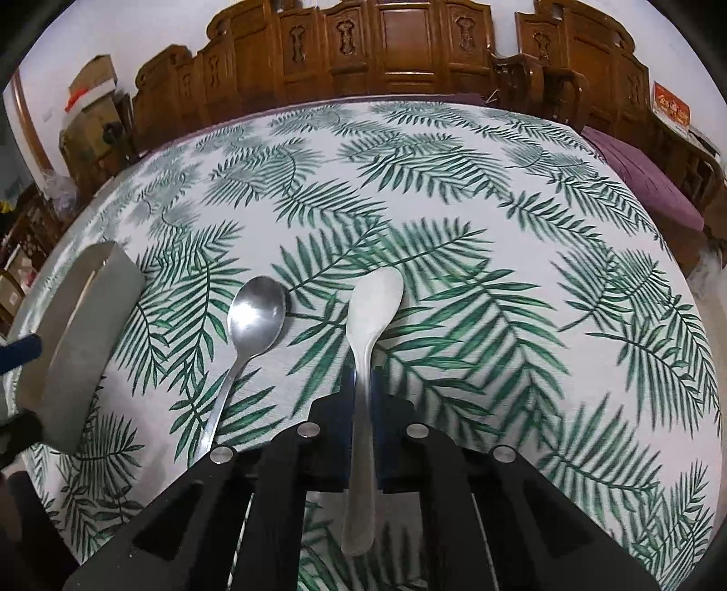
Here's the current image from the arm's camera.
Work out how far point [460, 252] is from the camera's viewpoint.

Roughly 18.8 cm.

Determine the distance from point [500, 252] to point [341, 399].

Roughly 15.7 cm.

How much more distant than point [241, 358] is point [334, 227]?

Roughly 6.1 cm.

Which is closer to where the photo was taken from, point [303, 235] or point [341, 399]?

Point [341, 399].

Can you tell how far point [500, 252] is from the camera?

Roughly 18.4 cm.

